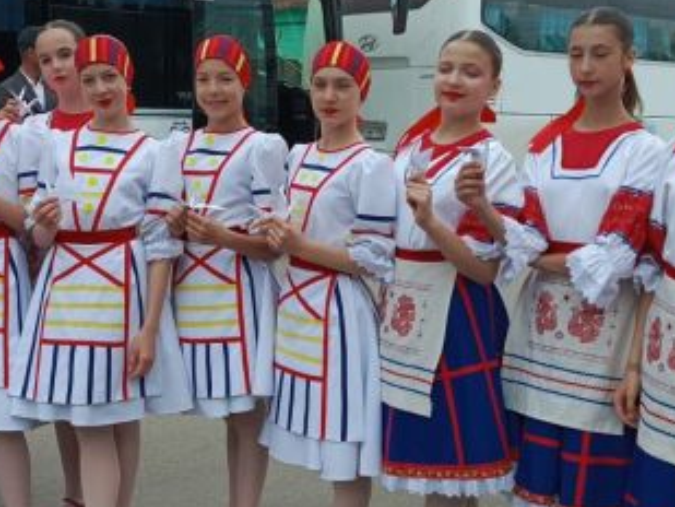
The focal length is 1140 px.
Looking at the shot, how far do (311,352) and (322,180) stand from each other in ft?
1.77

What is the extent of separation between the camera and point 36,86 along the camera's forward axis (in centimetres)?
589

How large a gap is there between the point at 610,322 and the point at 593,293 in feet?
0.56

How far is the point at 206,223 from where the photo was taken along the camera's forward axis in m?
3.53

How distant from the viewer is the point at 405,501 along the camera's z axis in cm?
486

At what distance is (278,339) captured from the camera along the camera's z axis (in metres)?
3.70

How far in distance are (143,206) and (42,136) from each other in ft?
1.39

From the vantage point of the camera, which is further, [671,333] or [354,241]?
[354,241]

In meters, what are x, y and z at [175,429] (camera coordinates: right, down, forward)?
(-0.83, 0.90, 5.77)

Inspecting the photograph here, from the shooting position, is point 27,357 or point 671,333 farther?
point 27,357

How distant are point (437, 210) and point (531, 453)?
0.74 m

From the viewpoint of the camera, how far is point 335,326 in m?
3.56

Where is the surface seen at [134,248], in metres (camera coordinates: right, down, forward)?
(-0.66, -0.02, 3.65)

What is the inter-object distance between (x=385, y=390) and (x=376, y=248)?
16.8 inches

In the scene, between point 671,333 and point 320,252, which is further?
point 320,252

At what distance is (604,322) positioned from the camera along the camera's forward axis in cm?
317

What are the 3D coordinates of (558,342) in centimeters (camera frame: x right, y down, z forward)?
(61, 25, 325)

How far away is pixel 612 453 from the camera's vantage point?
318cm

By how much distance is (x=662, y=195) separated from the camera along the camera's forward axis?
3.03 metres

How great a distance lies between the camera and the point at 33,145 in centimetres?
370

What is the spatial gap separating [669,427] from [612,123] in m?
0.86
